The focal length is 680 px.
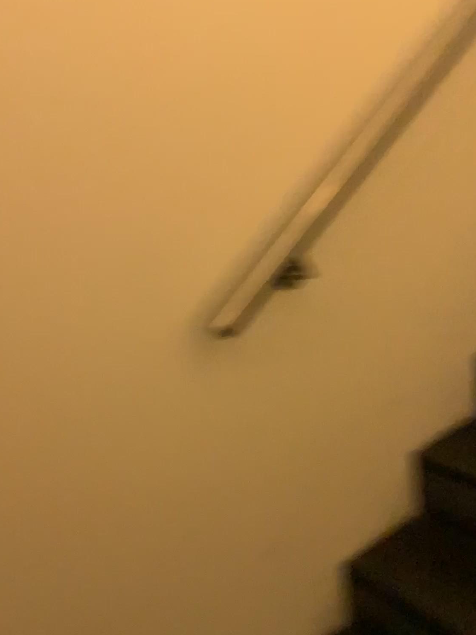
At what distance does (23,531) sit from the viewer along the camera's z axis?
41.3 inches

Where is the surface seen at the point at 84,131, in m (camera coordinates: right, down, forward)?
(-0.23, -0.27, 1.00)

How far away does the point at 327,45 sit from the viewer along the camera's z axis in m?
1.28

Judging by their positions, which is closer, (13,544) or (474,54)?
(13,544)

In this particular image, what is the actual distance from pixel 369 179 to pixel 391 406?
0.53m

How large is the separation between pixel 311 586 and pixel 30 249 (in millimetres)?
996

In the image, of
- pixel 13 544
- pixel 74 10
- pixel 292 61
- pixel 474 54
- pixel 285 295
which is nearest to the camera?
pixel 74 10

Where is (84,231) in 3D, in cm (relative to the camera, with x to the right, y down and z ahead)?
(-23, -13, 103)

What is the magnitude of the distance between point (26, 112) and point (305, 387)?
29.9 inches

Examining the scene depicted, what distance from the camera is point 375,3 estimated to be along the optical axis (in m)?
1.33

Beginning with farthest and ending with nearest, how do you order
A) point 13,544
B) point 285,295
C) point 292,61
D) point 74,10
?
point 285,295, point 292,61, point 13,544, point 74,10

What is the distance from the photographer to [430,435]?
1722mm

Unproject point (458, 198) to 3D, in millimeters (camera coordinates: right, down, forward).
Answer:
(529, -284, 1635)

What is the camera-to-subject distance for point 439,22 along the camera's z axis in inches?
54.0

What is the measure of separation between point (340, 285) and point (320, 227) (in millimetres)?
227

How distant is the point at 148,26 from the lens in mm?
1037

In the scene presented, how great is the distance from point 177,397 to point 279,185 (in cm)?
43

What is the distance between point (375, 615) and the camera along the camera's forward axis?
4.90 feet

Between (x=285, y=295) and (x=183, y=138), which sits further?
(x=285, y=295)

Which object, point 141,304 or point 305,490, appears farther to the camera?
point 305,490

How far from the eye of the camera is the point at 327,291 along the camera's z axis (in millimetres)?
1391

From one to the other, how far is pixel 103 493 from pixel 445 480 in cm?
84

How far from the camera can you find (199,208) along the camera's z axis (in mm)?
1155
